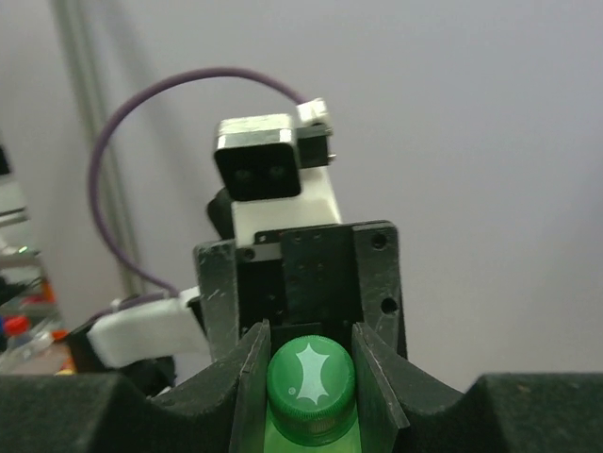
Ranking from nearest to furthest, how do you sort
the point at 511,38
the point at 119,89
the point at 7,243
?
the point at 511,38 → the point at 119,89 → the point at 7,243

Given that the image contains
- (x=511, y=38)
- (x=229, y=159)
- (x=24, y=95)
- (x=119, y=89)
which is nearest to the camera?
(x=229, y=159)

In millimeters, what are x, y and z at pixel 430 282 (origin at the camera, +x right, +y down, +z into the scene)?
(217, 94, 679)

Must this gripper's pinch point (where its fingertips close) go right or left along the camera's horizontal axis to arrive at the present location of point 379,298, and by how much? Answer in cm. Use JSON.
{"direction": "right", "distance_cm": 3.4}

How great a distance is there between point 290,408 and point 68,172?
0.85 m

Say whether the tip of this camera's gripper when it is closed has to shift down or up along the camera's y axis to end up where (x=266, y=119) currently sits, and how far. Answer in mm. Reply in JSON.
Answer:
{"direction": "up", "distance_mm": 93}

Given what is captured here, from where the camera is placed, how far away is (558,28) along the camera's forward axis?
53.2 centimetres

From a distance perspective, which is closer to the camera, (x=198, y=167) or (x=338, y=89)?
(x=338, y=89)

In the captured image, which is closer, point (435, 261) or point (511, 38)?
point (511, 38)

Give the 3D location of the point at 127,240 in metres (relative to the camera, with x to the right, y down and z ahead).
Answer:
(-0.296, 0.024, 0.710)

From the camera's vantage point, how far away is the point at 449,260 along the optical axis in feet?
2.17

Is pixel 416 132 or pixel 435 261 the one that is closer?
pixel 416 132

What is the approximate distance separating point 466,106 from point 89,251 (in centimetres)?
78.0

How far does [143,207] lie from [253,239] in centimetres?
53.7

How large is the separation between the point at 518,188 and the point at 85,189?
785mm

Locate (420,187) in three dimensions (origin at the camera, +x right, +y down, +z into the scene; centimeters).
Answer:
(18.6, -6.1, 62.9)

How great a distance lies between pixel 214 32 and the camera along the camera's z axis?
0.60m

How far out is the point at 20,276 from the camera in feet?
4.59

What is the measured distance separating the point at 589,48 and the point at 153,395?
723 mm

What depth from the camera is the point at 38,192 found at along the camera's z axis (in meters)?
0.85

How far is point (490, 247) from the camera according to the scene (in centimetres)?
64.3

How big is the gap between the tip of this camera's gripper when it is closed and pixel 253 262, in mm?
90

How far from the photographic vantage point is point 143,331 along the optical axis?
43.4cm

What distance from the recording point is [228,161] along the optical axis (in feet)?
0.69

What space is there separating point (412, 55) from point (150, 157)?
0.44 meters

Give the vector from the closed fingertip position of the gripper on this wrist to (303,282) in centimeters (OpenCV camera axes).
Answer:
(-0.3, -0.7, 7.5)

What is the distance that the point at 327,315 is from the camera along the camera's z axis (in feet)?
0.72
